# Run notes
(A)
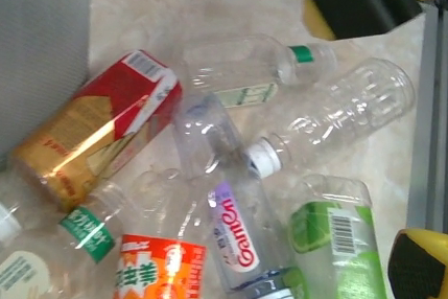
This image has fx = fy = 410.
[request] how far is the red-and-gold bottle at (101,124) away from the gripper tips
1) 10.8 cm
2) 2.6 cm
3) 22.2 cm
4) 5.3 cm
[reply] 3) 22.2 cm
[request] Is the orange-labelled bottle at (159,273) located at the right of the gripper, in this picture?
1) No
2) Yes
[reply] 1) No
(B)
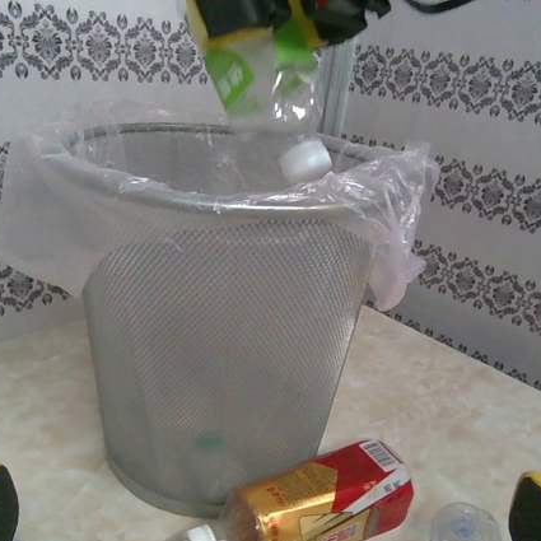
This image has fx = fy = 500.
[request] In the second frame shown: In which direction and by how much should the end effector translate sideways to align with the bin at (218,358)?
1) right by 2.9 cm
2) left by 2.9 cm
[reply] 2) left by 2.9 cm
